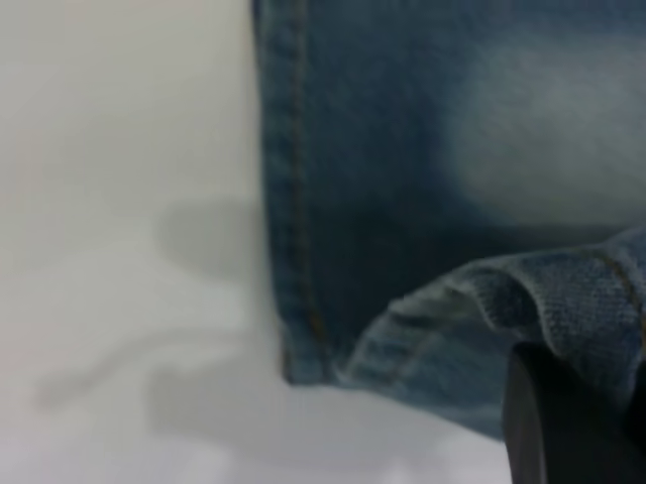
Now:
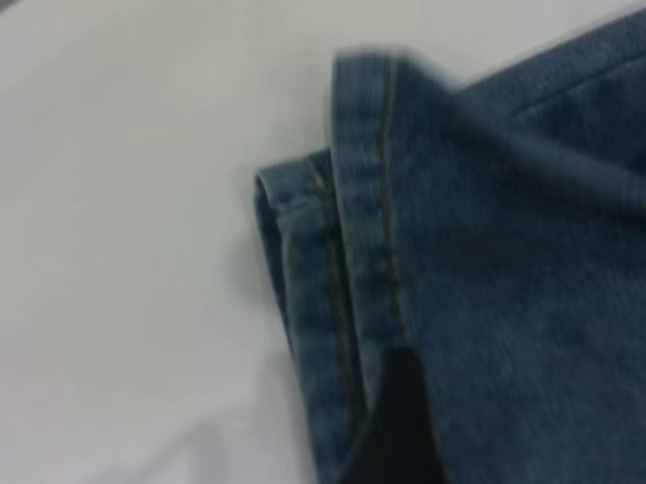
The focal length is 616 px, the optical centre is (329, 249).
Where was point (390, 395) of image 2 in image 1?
on the gripper
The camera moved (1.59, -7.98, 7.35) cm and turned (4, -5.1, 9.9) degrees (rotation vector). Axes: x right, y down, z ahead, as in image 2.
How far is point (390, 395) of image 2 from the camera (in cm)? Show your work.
Same point in image 1: it moves with the camera, so can't triangulate
Depth by eye ~ 10.4 cm
